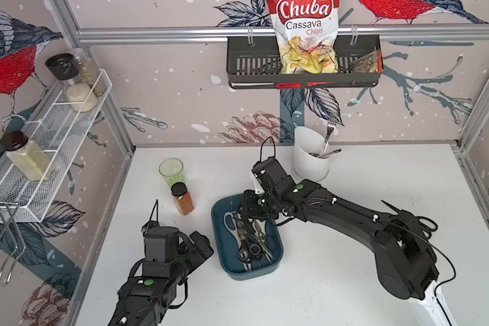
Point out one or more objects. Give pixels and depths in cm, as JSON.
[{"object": "pink kitchen scissors", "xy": [232, 219], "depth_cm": 101.7}, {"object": "yellow spice jar brown lid", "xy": [28, 157], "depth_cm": 67.4}, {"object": "red cassava chips bag", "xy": [304, 21], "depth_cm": 83.3}, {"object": "orange spice bottle", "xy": [183, 198], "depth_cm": 100.2}, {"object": "black lid spice jar", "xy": [65, 66], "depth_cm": 78.7}, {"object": "clear spice jar back", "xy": [90, 72], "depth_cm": 86.5}]
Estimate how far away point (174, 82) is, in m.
1.096
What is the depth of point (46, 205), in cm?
68.6
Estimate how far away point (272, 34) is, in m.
0.899
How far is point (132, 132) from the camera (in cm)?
123.0
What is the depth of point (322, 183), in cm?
111.6
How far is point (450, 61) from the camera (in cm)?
106.4
